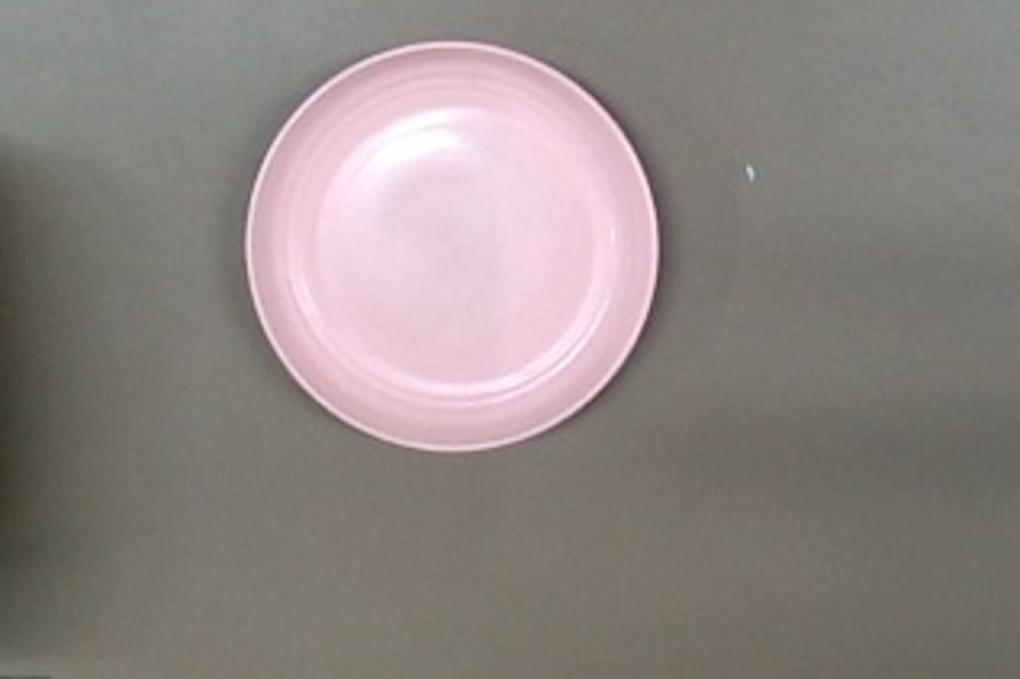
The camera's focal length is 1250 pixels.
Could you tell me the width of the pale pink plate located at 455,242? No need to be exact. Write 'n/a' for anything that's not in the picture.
20cm
